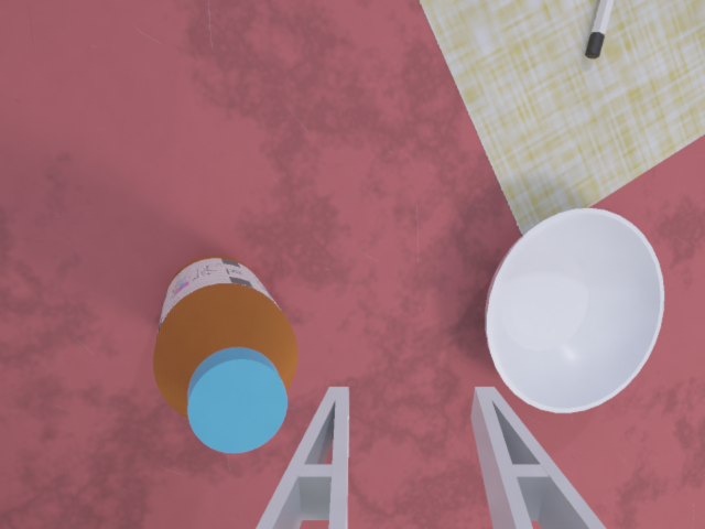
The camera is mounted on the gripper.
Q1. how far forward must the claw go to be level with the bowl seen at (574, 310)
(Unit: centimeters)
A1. roughly 23.7 centimeters

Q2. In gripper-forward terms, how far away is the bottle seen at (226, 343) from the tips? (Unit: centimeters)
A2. roughly 6.8 centimeters

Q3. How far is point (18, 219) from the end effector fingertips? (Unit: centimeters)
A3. roughly 26.2 centimeters

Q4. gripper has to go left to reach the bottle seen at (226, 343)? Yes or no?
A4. yes

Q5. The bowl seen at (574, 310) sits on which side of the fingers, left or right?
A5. right

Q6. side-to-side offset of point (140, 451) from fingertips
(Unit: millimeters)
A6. left 134 millimeters

